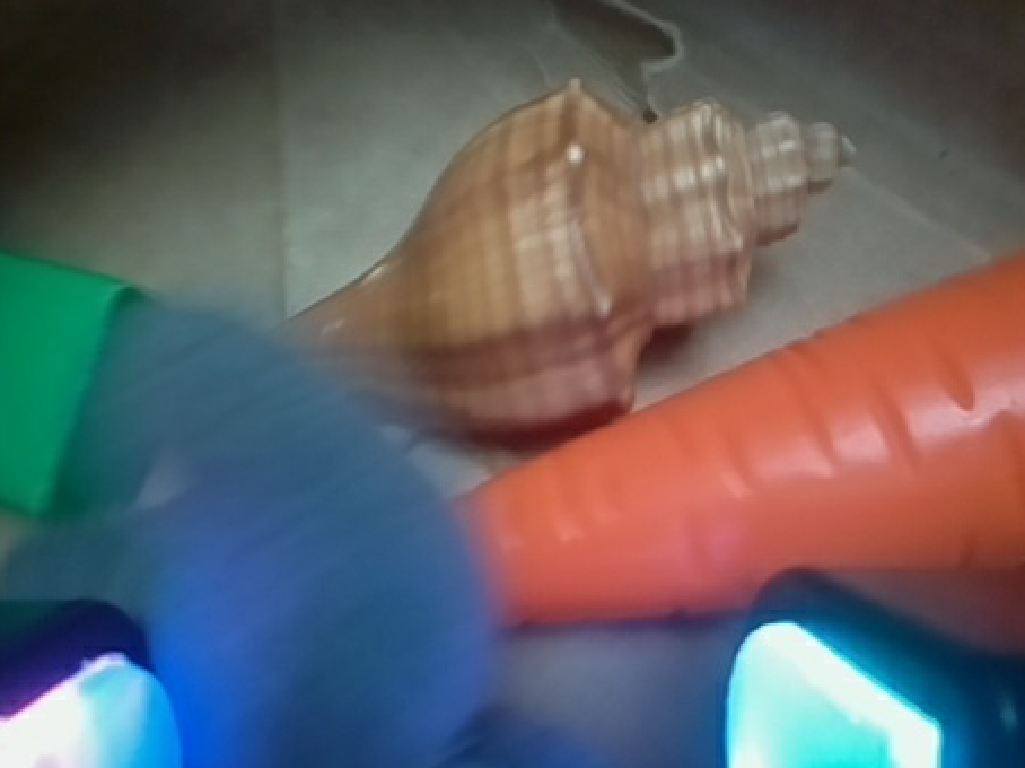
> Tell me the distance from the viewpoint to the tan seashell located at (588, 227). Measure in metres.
0.070 m
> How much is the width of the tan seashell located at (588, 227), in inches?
1.1 in
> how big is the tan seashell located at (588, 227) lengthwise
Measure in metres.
0.045 m
